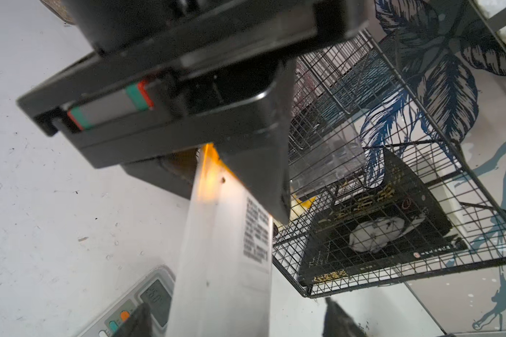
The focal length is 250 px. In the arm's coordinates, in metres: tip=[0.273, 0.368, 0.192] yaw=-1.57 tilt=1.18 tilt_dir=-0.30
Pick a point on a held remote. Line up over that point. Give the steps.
Held remote: at (224, 262)
Going straight down, the gripper lands at: (237, 313)
Error right in the image ~ -0.019 m
Error up in the image ~ 0.011 m
Image right, in the arm's axes = (cos(yaw), sin(yaw)) = (cos(-1.57), sin(-1.57)) = (0.001, -1.000)
Image up, in the arm's axes = (-sin(yaw), cos(yaw)) = (1.000, 0.001)
Move = error right * image right + error up * image up = -0.019 * (0.001, -1.000) + 0.011 * (1.000, 0.001) = (0.011, 0.019) m
Goal = tip + move = (0.273, 0.368) + (0.011, 0.019) = (0.284, 0.387) m
Distance to move = sqrt(0.011**2 + 0.019**2) = 0.022 m
Already lined up (within 0.02 m)? 0.022 >= 0.02, so no
